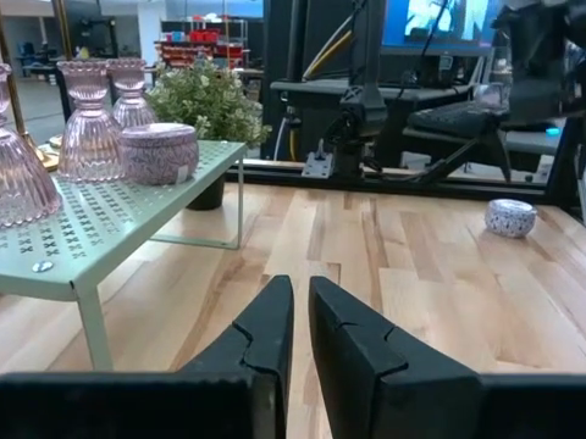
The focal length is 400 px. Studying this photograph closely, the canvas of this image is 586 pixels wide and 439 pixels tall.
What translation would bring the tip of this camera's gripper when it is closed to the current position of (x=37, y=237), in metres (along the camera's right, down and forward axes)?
(-0.150, -0.010, 0.106)

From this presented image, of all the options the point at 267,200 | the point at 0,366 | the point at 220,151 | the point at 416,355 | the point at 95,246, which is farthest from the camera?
the point at 267,200

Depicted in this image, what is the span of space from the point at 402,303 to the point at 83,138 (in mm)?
340

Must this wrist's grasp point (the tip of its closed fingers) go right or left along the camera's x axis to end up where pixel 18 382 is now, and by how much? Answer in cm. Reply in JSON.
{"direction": "left", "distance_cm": 2.7}

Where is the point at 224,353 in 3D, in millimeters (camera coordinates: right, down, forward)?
(-11, 22, 63)

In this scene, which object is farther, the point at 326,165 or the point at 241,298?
the point at 326,165

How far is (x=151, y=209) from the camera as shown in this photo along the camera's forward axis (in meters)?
0.262

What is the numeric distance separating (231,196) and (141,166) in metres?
0.342

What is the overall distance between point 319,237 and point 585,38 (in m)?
0.370

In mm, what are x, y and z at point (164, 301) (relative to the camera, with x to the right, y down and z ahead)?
(-132, 84, 396)

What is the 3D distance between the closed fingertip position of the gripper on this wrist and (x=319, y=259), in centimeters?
38.1

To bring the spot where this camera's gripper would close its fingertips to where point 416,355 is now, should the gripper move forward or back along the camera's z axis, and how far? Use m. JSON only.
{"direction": "back", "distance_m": 0.045}

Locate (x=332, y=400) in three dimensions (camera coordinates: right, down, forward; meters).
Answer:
(0.008, 0.038, 0.083)

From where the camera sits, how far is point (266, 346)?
6.6cm

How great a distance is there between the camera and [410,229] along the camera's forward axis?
1.895 feet

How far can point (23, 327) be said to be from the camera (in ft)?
1.134

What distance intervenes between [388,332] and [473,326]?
0.358 meters

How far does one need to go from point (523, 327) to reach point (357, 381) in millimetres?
389

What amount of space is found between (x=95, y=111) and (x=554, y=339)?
457mm

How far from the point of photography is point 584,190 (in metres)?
0.634

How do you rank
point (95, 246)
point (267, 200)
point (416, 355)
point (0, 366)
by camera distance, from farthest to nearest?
point (267, 200)
point (0, 366)
point (95, 246)
point (416, 355)

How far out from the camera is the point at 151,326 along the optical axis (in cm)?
36.0

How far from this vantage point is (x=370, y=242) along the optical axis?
53.6cm

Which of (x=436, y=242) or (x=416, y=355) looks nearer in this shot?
(x=416, y=355)

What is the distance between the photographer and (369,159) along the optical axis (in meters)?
0.729

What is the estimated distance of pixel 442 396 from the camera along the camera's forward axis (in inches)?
1.70

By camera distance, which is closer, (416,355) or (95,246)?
(416,355)
